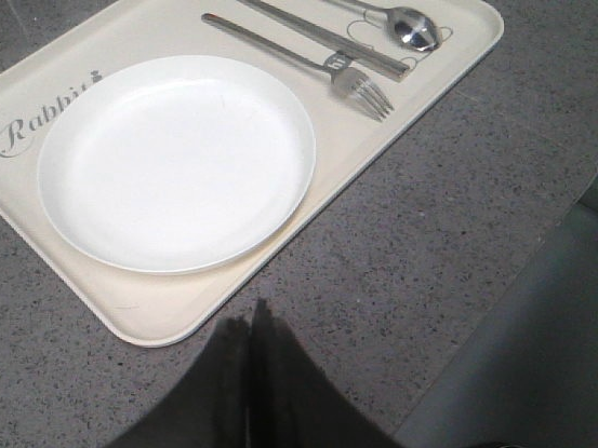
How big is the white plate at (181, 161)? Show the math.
Actual size ≈ 18.2 cm
Edges: (38, 164), (314, 164)
Size in pixels = 314 - 38 = 276 px
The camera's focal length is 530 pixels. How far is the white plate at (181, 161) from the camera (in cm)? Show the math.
Distance = focal length × actual size / size in pixels = 530 × 18.2 / 276 = 34.9 cm
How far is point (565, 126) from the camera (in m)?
0.36
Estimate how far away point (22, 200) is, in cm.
36.1
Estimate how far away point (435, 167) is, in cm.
35.5
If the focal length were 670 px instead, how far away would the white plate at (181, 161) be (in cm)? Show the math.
Distance = focal length × actual size / size in pixels = 670 × 18.2 / 276 = 44.2 cm
